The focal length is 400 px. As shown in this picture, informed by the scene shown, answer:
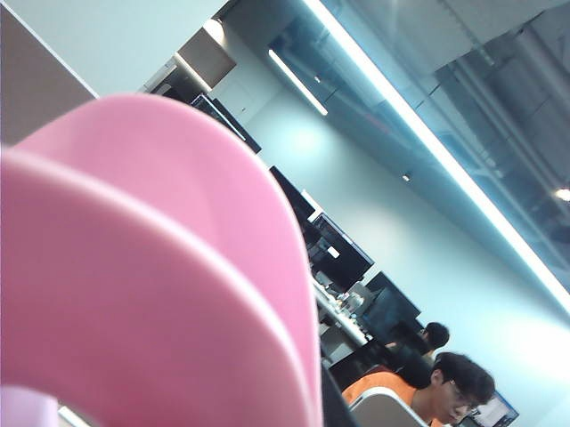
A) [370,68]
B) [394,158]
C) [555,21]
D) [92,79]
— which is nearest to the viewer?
[92,79]

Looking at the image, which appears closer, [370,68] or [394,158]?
[370,68]

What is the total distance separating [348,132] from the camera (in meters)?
5.13

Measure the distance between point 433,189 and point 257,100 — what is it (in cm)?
244.6

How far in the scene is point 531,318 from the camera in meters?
4.36

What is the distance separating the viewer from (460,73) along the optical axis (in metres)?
3.48

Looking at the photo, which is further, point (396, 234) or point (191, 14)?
point (396, 234)

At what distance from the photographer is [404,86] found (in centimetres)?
380.3

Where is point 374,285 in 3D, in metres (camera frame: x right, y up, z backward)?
(0.925, -0.800, -4.441)

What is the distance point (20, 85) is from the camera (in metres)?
0.48

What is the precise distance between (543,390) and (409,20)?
3859 mm

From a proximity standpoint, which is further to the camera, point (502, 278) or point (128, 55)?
point (502, 278)

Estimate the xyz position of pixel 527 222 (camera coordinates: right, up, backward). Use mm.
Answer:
(2473, -111, -4240)

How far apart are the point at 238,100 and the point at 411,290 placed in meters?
3.14

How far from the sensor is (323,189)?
500.8 cm

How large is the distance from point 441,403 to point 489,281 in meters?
3.42

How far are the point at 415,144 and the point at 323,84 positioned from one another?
1.37m

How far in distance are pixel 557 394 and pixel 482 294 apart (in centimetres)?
119.4

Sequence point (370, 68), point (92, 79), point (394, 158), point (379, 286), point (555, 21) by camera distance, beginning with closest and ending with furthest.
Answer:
point (92, 79) → point (555, 21) → point (370, 68) → point (379, 286) → point (394, 158)

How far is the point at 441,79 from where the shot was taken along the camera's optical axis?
3651 mm

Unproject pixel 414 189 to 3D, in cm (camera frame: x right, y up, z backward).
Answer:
(150.5, 27.0, -490.2)

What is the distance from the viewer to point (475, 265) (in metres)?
4.60

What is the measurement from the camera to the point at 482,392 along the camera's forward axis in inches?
57.73
